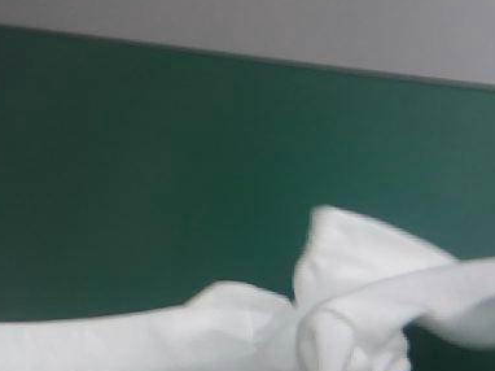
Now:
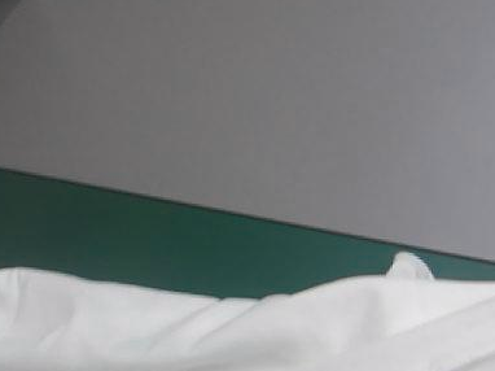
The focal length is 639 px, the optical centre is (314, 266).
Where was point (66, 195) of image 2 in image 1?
[86, 53]
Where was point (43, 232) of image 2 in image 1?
[68, 92]
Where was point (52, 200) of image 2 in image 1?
[72, 59]
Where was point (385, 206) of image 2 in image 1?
[407, 42]
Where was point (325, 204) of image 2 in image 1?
[346, 44]
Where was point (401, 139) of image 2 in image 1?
out of view
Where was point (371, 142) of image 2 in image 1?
out of view
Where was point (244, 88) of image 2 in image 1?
out of view
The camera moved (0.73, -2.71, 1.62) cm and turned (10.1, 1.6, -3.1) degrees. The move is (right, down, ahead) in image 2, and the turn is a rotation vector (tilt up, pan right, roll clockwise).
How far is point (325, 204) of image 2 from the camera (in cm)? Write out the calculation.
Match in image 1: (346, 44)
Lens distortion: small
Without the rotation = (346, 44) rotated by (-10.1, -1.6, 3.1) degrees = (336, 166)
Parallax in y = 166 - 204 = -38 px
Pixels from centre = 166 - 266 = -100 px
Depth = (focal length * move down - pixels from centre * move ahead) / parallax = (639 * (-2.71) - (-100) * 1.62) / (-38) = (-1731.69 - (-162)) / (-38) = -1569.69 / (-38) = 41.3 cm
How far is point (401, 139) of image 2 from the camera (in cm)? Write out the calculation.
Match in image 1: out of view, so can't triangulate
Depth by eye ~ 44.1 cm
